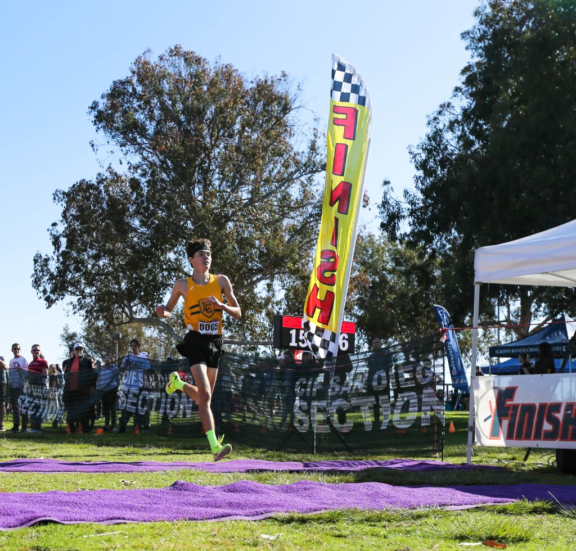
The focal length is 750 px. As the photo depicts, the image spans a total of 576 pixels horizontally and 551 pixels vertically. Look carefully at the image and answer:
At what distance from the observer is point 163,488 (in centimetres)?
502

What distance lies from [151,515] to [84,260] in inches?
1179

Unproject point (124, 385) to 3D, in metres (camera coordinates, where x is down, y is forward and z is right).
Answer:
(2.14, 14.67, -3.18)

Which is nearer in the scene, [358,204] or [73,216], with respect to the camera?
[358,204]

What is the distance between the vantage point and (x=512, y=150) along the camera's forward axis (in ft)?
72.6

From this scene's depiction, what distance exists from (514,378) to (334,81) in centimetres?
582

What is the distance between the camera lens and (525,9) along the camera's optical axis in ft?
80.3

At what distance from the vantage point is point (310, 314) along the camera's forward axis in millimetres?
10781

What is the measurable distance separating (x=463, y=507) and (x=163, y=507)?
180cm

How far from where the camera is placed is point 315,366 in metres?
10.5

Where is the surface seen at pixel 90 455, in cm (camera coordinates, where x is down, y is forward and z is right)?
(217, 906, -238)

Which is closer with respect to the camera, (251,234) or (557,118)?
(557,118)

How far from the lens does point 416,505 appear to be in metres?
4.54

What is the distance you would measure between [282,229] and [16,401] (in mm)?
18618

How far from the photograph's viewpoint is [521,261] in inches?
318

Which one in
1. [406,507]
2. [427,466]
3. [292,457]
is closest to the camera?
[406,507]

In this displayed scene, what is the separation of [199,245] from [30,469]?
259 centimetres

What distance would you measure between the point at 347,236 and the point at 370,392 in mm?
2358

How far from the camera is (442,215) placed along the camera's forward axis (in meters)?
24.8

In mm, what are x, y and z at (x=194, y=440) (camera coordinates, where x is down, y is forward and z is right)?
(2753, 12555, -1562)

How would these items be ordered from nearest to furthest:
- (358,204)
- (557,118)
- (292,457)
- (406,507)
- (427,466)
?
(406,507) → (427,466) → (292,457) → (358,204) → (557,118)

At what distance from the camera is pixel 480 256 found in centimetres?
860

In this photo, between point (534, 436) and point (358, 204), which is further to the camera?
point (358, 204)
